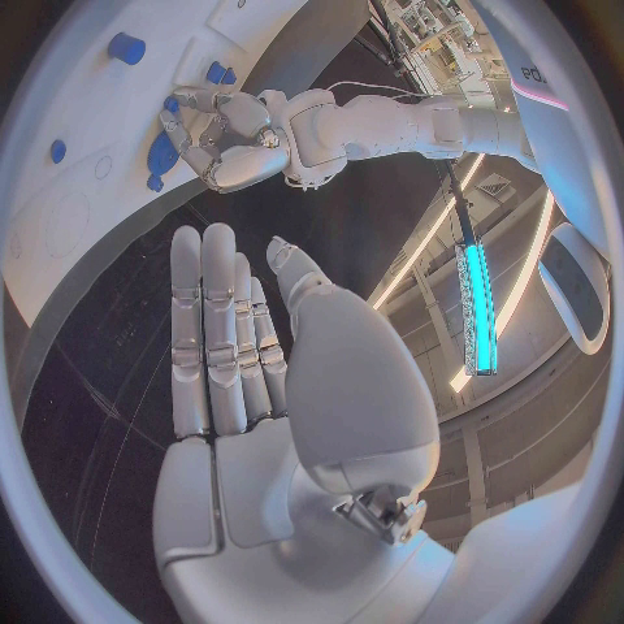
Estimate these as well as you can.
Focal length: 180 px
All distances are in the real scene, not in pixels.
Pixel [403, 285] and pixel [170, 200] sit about 113.1 inches from each other.
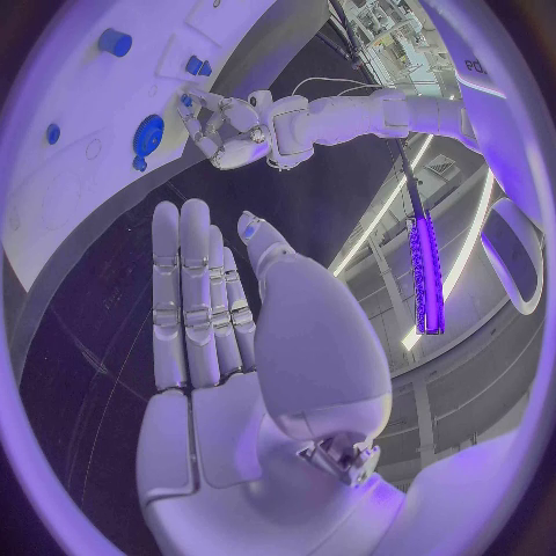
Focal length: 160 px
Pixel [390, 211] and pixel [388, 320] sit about 67.7 inches from each other.
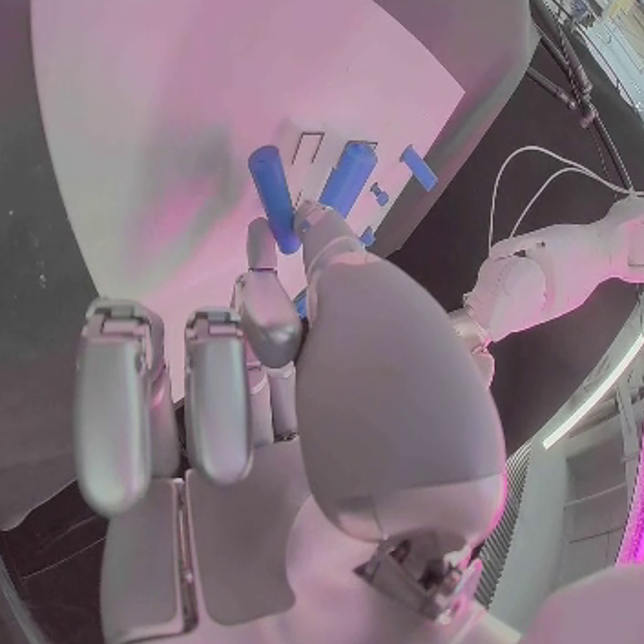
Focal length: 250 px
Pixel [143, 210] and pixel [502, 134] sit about 30.7 inches from each other.
